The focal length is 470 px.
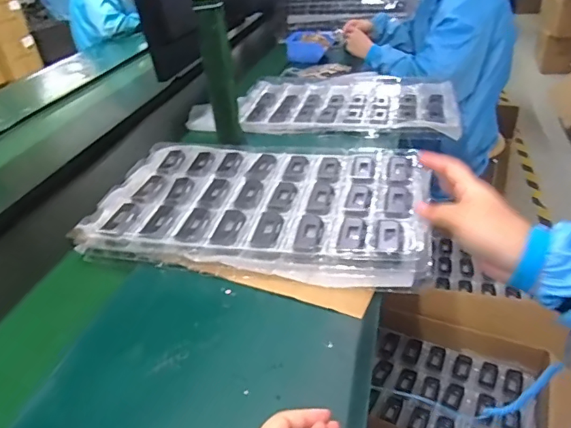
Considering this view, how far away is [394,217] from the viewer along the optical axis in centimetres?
67.9

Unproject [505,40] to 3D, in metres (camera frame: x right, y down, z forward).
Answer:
(0.588, -0.465, 1.260)

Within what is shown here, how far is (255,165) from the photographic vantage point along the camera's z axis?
842mm

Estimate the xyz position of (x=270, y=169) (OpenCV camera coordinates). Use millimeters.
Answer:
(-27, -77, 825)

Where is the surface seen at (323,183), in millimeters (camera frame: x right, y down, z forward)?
(62, -50, 770)

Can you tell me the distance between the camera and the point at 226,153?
34.89 inches

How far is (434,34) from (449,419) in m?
0.931

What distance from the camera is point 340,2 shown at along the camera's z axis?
5.540ft

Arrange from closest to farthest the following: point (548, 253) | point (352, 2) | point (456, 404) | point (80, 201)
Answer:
point (548, 253)
point (456, 404)
point (80, 201)
point (352, 2)

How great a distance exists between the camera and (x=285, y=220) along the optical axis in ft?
2.299

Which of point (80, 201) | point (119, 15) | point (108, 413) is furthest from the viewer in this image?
point (119, 15)

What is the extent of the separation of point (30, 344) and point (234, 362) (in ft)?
1.177

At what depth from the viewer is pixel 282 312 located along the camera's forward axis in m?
0.601

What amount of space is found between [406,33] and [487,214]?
1.232 meters

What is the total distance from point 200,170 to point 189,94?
0.653m

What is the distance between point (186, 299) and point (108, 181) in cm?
89.0

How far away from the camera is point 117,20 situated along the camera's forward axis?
7.030 feet

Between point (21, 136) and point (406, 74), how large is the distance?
1.014 metres

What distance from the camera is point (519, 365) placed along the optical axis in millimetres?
1110

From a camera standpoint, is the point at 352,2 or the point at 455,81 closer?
the point at 455,81

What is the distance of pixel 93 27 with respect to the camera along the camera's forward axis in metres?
2.200

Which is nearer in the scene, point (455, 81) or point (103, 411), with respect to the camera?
point (103, 411)

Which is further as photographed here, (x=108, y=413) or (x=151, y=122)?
(x=151, y=122)
